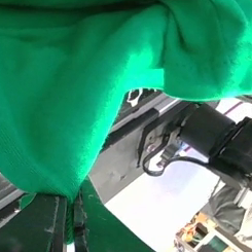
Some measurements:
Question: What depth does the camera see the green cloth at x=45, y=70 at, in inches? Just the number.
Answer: 6.7

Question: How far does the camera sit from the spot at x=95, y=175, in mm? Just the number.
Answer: 474

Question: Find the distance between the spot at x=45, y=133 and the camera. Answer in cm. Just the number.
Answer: 13.7

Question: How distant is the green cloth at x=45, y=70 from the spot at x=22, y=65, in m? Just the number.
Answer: 0.013

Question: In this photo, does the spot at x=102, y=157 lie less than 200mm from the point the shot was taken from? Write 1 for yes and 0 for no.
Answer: 0

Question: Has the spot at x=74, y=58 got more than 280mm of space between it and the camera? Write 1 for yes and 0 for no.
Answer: 0

